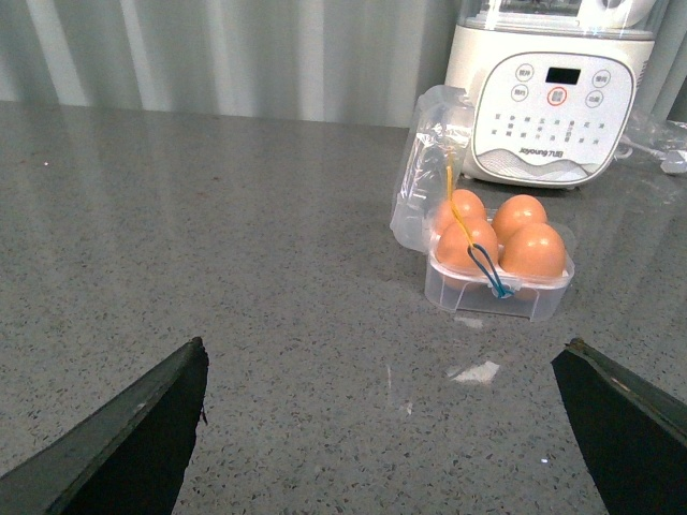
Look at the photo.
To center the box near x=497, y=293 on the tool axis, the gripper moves 0.096 metres to the right and 0.093 metres down.
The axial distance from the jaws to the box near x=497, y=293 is 0.164 metres.
